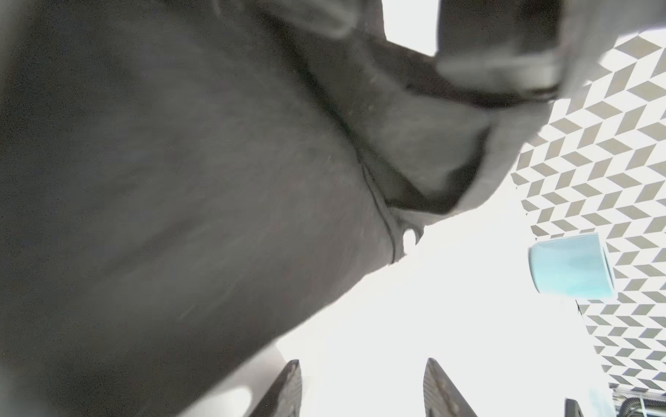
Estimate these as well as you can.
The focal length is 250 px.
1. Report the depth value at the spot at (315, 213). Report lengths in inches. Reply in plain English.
It's 4.7 in away.
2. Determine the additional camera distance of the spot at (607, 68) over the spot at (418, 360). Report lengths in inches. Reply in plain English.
About 6.2 in.
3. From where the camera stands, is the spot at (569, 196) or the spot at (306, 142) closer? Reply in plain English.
Pretty sure it's the spot at (306, 142).
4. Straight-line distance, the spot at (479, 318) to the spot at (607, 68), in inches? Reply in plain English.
Best guess: 13.9 in.
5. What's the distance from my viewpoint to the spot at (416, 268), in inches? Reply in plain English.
The spot at (416, 268) sits about 7.1 in away.
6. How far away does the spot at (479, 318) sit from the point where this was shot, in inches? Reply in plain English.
Roughly 9.0 in from the viewpoint.
